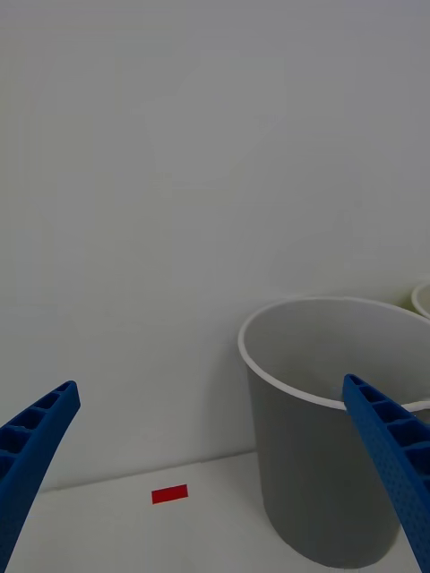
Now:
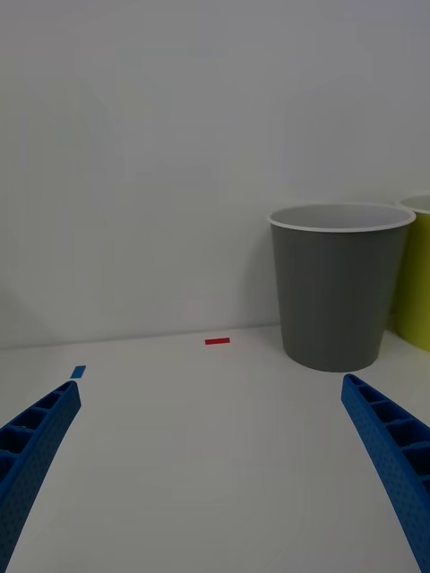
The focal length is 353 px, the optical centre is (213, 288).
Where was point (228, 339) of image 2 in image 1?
[185, 489]
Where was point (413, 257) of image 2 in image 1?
out of view
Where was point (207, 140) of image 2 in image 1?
[144, 220]
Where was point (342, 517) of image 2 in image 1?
out of view
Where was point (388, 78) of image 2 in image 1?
[403, 133]
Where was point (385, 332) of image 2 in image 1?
hidden
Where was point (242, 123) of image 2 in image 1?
[197, 194]
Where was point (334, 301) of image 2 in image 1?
[351, 491]
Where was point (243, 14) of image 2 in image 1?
[194, 33]
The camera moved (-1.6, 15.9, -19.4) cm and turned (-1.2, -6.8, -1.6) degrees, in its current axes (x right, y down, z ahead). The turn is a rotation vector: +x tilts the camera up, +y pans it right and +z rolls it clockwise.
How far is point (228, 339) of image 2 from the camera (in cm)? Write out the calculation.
Match in image 1: (185, 489)
Lens distortion: small
Without the rotation = (185, 489) rotated by (1.2, 6.8, 1.6) degrees = (222, 478)
Disparity in y = 478 − 339 = 139 px
Pixels from centre = 478 − 288 = 190 px
Depth = (focal length × move down − pixels from centre × move ahead) ÷ disparity = (353 × 15.9 − 190 × (-19.4)) ÷ 139 = (5612.7 − (-3686)) ÷ 139 = 9298.7 ÷ 139 = 66.9 cm
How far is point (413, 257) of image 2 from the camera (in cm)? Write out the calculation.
Match in image 1: out of view, so can't triangulate
Depth ≈ 54.7 cm
